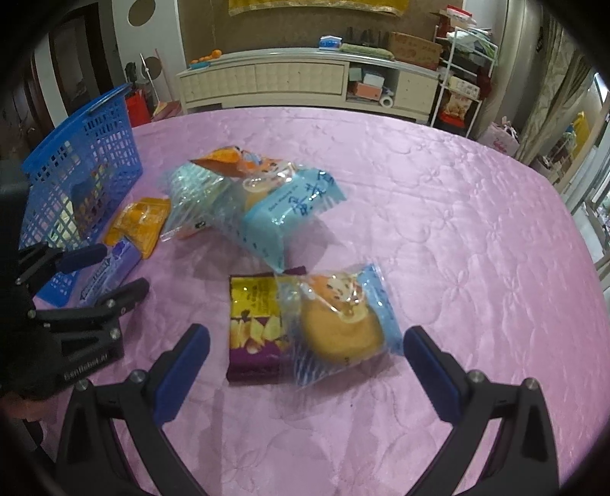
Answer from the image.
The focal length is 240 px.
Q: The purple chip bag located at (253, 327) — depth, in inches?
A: 5.3 in, roughly.
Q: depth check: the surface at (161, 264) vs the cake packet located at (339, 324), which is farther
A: The surface at (161, 264) is farther.
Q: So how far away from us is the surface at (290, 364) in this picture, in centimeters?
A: 12.5 cm from the camera.
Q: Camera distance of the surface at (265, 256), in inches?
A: About 5.7 in.
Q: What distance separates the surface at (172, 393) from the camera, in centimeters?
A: The surface at (172, 393) sits about 6.6 cm away.
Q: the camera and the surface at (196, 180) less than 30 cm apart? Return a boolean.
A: true
